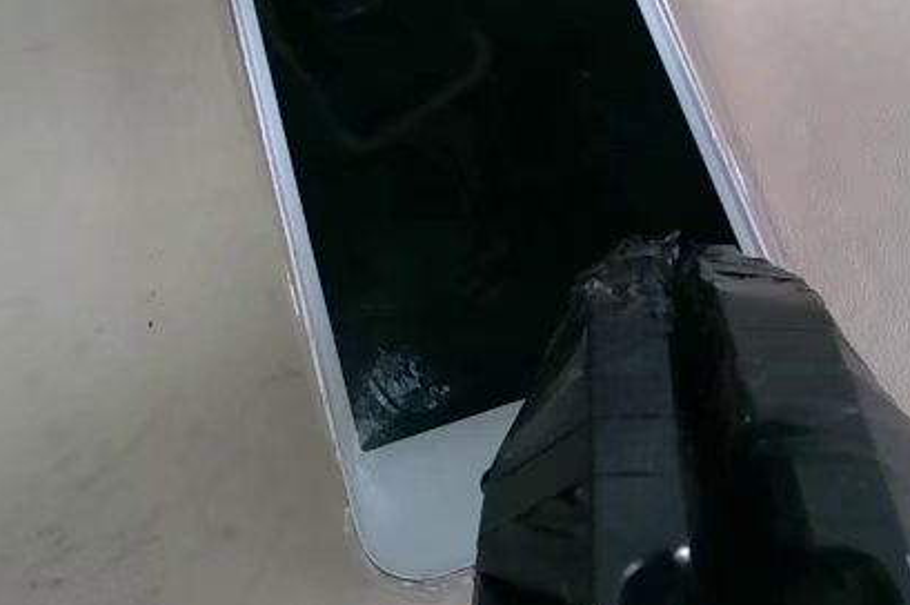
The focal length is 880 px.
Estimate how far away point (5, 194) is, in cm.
13.1
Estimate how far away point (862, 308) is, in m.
0.119
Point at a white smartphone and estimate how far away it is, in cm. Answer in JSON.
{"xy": [441, 232], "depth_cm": 11.8}
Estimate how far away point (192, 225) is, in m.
0.127
